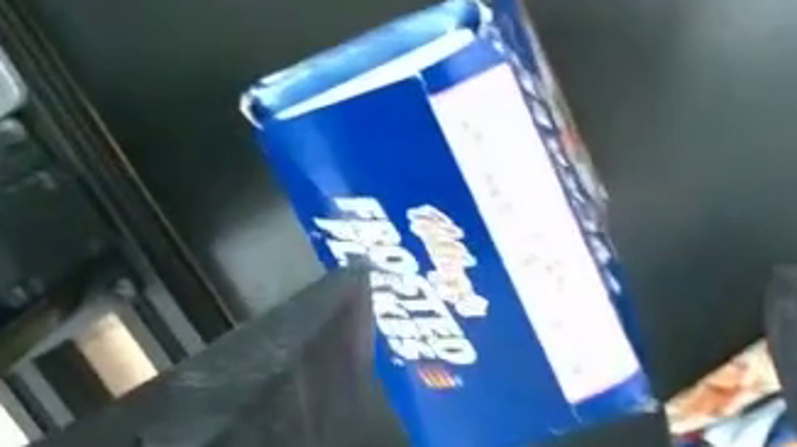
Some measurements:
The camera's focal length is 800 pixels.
| forward reach from the fingertips to the blue box near (443,265) | 1.6 cm |
| the blue box near (443,265) lateral displacement from the fingertips | 1.9 cm to the left |
